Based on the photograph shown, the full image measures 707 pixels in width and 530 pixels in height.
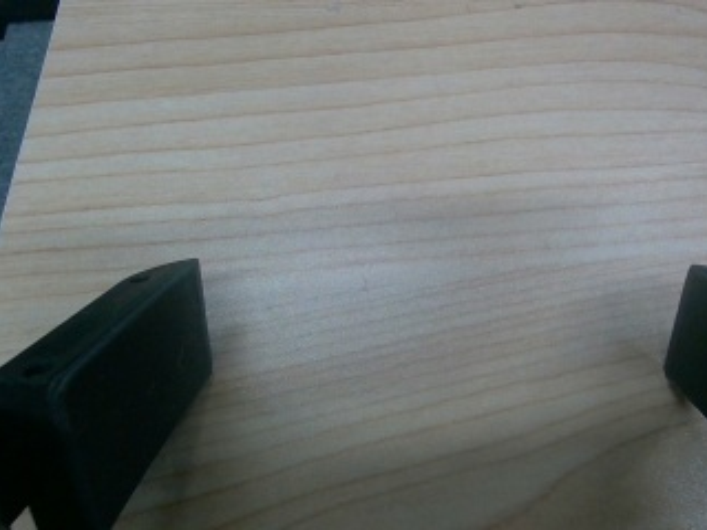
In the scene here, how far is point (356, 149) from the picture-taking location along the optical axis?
12.5 centimetres

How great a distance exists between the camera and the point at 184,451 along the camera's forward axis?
3.89 inches

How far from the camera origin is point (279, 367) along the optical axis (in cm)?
10.5

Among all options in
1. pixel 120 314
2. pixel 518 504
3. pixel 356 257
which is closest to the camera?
pixel 120 314

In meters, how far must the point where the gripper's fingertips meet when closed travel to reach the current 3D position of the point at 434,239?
0.014

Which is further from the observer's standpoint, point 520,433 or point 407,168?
point 407,168

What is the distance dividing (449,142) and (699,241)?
6.5 centimetres

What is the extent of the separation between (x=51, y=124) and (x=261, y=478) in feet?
0.354

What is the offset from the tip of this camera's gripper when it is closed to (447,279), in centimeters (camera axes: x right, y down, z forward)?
(0.3, -0.4, -0.3)

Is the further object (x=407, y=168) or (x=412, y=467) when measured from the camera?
(x=407, y=168)

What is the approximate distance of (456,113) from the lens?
5.02 inches

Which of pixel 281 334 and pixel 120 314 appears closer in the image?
pixel 120 314

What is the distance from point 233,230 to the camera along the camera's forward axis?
117mm

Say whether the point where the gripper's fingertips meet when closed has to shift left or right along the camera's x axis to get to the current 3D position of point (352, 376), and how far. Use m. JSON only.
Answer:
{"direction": "left", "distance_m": 0.019}

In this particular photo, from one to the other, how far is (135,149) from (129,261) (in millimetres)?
32

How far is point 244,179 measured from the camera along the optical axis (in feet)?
0.402

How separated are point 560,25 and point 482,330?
0.099m

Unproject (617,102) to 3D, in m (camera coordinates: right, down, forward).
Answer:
(0.073, -0.045, 0.126)

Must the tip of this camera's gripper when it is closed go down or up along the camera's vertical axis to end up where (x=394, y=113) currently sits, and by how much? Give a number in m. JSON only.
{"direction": "up", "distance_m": 0.048}

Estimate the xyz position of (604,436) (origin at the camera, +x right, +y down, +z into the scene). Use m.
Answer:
(0.051, 0.035, 0.094)

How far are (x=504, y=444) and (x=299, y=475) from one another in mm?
42

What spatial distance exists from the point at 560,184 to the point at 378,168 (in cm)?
4.6

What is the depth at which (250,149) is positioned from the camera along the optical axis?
0.126m

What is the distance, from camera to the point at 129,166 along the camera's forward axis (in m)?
0.127

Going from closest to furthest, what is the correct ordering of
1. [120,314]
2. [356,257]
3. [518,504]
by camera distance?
1. [120,314]
2. [518,504]
3. [356,257]

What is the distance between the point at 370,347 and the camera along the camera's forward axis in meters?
0.105

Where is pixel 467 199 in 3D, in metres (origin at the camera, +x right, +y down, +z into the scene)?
(0.028, -0.016, 0.117)
